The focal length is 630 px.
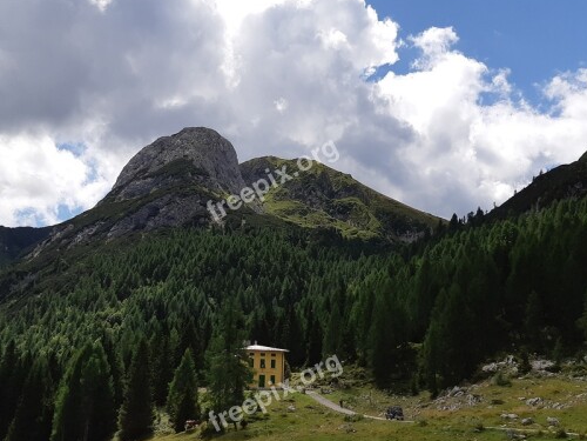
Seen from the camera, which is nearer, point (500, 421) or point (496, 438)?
point (496, 438)

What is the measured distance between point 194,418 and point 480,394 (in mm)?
34969

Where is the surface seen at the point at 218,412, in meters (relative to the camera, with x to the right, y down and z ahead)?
(-8.44, 21.65, 71.48)

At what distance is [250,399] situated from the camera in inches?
3138

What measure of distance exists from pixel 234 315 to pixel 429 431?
102ft

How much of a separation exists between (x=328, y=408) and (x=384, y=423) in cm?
1924

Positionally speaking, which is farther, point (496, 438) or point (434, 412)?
point (434, 412)

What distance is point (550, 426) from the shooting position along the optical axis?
48909 mm

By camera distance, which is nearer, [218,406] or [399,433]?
[399,433]

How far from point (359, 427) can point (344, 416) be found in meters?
10.6

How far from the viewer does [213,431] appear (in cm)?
6773

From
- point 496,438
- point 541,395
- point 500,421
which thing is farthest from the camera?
point 541,395

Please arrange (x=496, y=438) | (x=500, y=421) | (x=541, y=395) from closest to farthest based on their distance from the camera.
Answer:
(x=496, y=438) < (x=500, y=421) < (x=541, y=395)

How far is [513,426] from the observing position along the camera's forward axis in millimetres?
50093

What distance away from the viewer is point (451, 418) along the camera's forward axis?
191 feet

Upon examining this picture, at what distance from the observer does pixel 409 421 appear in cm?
6032

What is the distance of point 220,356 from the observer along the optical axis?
7329 cm

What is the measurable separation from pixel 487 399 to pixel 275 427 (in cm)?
2301

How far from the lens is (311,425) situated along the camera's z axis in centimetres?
6449

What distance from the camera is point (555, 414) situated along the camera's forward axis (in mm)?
54161

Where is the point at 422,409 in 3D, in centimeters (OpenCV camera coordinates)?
(1480, 2174, 7241)

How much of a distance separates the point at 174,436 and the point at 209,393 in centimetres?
685

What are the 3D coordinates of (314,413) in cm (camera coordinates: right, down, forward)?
(237, 2216, 7261)
